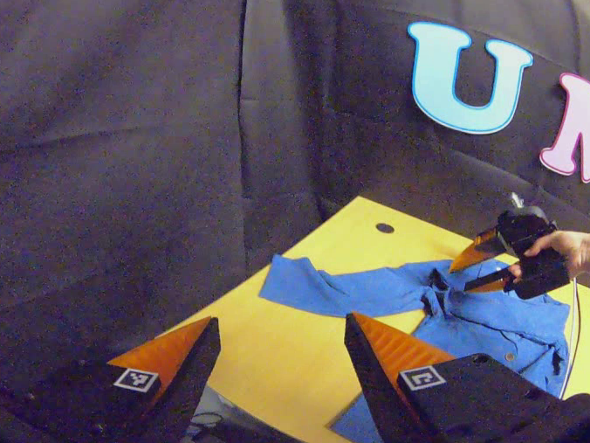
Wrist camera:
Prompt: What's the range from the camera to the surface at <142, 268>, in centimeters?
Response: About 67.3 centimeters.

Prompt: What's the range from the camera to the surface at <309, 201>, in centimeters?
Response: About 94.2 centimeters.

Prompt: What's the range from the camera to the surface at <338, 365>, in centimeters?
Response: About 37.2 centimeters.

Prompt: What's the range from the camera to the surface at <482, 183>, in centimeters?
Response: About 60.1 centimeters.

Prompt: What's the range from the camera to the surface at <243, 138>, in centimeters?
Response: About 74.6 centimeters.

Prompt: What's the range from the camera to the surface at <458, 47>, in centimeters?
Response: About 44.9 centimeters.

